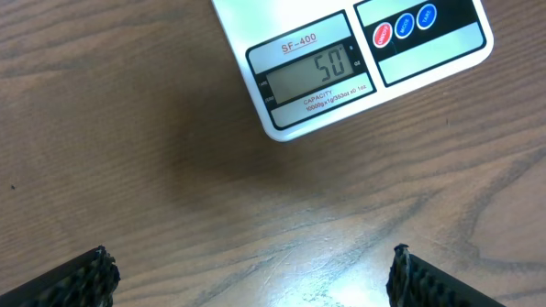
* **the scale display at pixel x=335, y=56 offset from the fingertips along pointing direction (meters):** 0.12
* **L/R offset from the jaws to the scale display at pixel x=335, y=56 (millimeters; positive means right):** 52
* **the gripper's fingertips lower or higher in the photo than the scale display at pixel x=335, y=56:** lower
